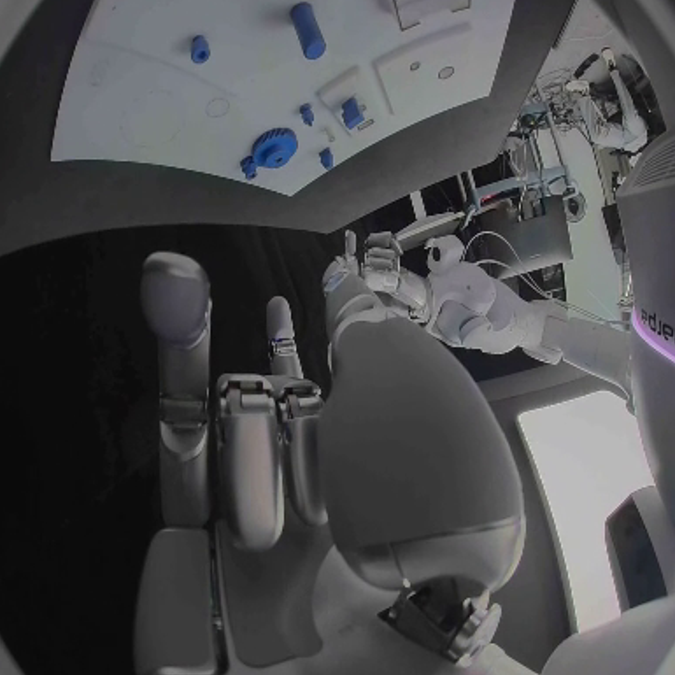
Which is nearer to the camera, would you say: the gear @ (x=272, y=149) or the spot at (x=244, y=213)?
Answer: gear @ (x=272, y=149)
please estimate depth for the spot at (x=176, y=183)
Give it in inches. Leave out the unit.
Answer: 9.8
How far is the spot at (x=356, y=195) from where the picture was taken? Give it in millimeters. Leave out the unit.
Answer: 597
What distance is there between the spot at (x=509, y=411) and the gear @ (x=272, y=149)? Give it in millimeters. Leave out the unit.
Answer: 2540
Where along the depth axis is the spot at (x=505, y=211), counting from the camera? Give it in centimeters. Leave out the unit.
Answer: 127.0
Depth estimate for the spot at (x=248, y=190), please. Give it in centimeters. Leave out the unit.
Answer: 36.6
